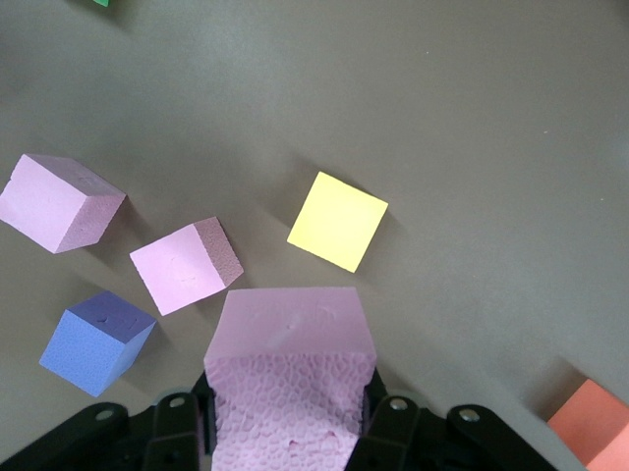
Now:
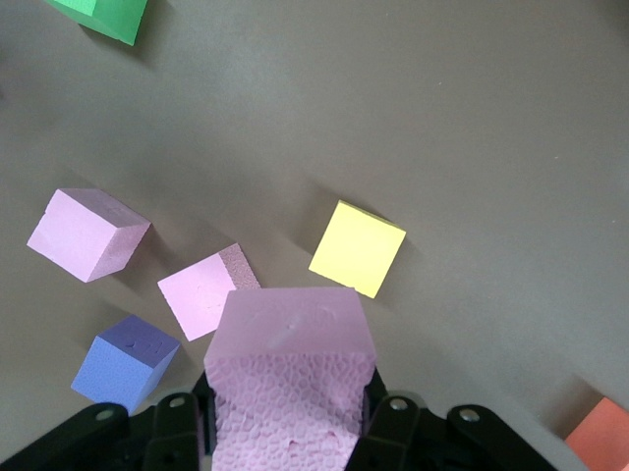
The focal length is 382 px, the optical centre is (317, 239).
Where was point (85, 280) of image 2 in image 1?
[54, 251]
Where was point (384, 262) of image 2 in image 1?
[365, 235]
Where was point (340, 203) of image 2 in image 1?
[320, 175]
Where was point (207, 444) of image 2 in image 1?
on the gripper
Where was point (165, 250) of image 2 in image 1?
[141, 223]
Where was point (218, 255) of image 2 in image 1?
[193, 226]
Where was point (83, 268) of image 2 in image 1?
[51, 238]
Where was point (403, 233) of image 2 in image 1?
[385, 206]
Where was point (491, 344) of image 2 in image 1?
[476, 325]
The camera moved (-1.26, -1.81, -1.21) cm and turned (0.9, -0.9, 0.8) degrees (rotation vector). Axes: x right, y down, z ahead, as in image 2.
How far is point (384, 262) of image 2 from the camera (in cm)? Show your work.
In image 1: (365, 235)
Lens distortion: small
Corrected for the turn = (365, 235) rotated by (-0.9, 0.9, -0.8) degrees = (371, 240)
Disparity in y = 240 - 262 = -22 px
Pixels from centre = 240 - 239 = 1 px
Depth = (focal length * move down - pixels from centre * move ahead) / disparity = (382 * (-1.81) - 1 * (-1.21)) / (-22) = (-691.42 - (-1.21)) / (-22) = -690.21 / (-22) = 31.4 cm
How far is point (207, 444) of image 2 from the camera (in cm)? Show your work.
In image 1: it moves with the camera, so can't triangulate
Depth by eye ≈ 12.5 cm
